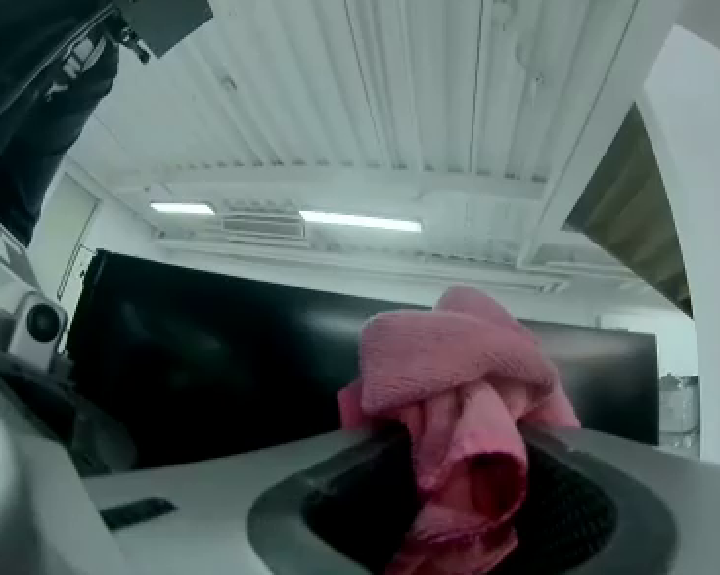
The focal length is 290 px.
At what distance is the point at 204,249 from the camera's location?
4.597 metres

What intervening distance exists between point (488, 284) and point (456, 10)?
9.572 feet

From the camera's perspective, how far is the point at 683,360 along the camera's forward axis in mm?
2258

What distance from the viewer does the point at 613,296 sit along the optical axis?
9.489ft

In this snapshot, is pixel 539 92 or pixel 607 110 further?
pixel 539 92

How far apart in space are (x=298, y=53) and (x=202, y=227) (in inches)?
136.47

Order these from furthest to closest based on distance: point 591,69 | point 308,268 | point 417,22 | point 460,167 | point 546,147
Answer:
1. point 308,268
2. point 460,167
3. point 546,147
4. point 417,22
5. point 591,69

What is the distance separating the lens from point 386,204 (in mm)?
2974

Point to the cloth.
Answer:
[454, 429]

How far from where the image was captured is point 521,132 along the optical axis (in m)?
1.694

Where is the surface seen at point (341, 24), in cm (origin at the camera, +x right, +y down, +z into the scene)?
(-21.3, -149.6, 142.0)

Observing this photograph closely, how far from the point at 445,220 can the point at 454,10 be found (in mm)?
2026

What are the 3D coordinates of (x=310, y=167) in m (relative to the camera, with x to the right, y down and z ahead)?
(-0.501, -1.109, 2.758)

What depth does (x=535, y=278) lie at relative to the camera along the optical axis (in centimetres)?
293.5

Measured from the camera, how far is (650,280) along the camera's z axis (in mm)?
1705

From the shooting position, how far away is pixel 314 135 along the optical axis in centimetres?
238.4

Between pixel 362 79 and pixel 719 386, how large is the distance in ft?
7.825

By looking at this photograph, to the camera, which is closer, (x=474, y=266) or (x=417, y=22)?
(x=417, y=22)
